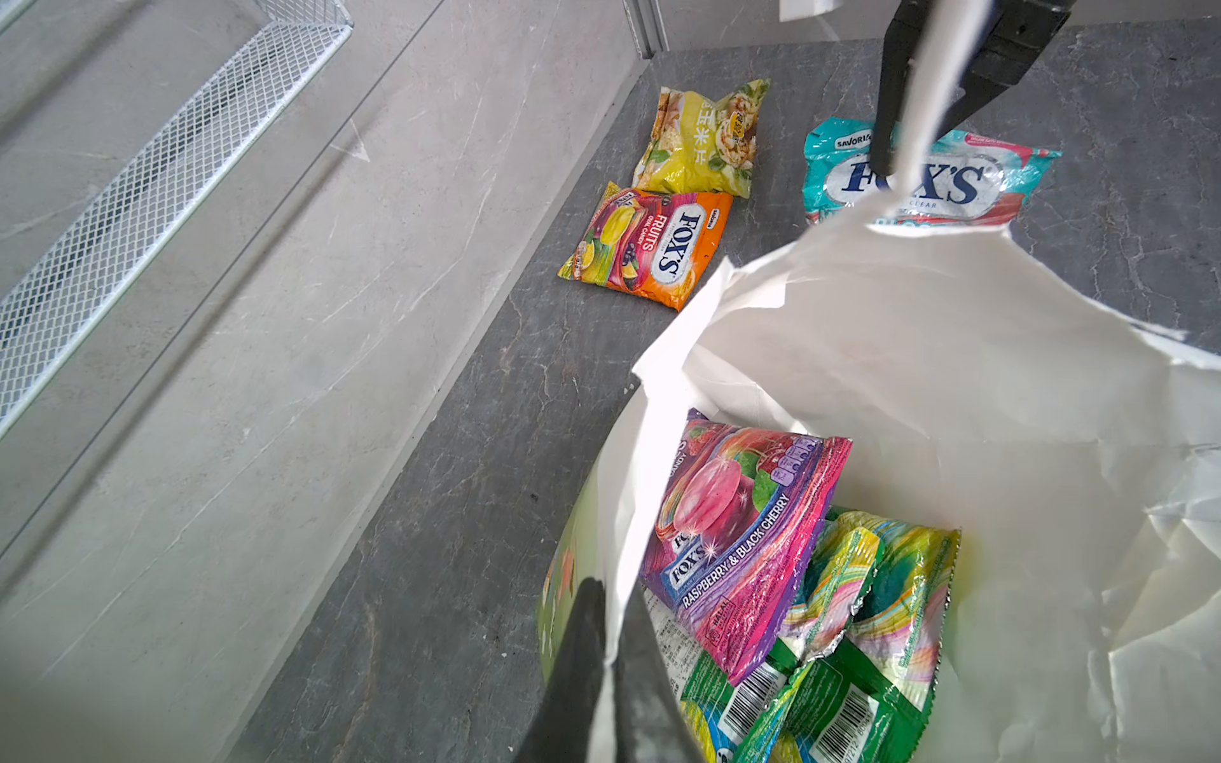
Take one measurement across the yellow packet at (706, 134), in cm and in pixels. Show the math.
Physical span ≈ 11.6 cm
Edge pixels: (654, 125), (755, 144)
Span in the image = √((755 - 654)² + (144 - 125)²) = 103 px
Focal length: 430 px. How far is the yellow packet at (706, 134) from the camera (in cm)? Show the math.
Depth = focal length · physical span / span in the image = 430 · 11.6 / 103 = 48.4 cm
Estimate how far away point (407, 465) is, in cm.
48.4
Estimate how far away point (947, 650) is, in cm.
19.1
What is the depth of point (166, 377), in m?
0.332
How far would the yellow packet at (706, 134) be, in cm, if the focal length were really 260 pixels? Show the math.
Depth = focal length · physical span / span in the image = 260 · 11.6 / 103 = 29.3 cm
